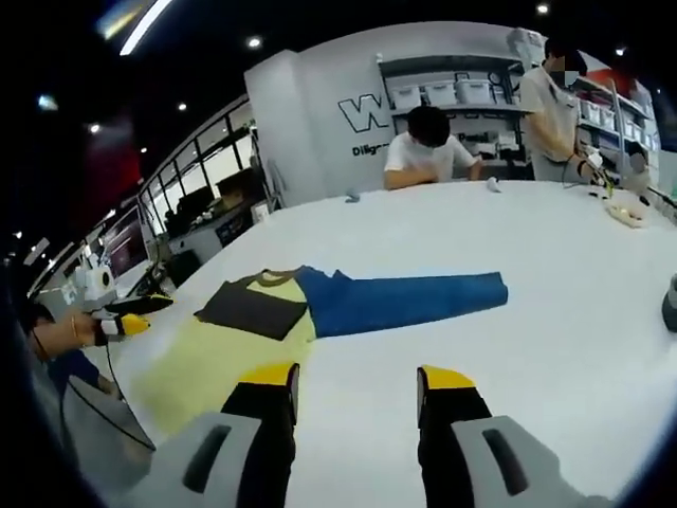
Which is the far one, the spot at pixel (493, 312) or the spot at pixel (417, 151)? the spot at pixel (417, 151)
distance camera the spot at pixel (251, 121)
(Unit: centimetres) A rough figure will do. 294 cm
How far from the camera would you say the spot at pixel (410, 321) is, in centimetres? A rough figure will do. 31 cm
